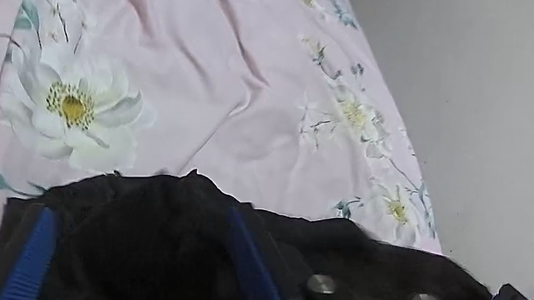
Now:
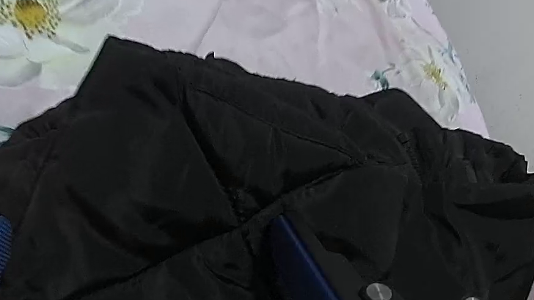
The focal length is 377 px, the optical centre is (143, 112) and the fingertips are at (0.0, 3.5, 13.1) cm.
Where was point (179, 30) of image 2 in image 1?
[179, 145]
